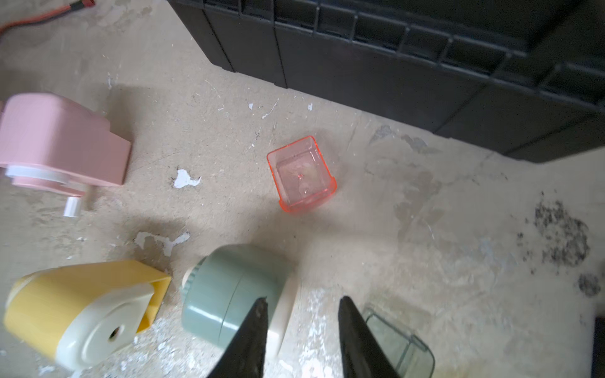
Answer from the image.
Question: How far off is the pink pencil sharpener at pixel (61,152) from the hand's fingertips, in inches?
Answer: 9 in.

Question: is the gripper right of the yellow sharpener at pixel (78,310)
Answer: Yes.

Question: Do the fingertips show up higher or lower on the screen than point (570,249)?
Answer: Lower.

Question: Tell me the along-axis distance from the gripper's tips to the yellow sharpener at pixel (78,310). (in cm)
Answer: 3 cm.

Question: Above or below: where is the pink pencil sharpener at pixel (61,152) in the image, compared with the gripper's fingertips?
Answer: Above.

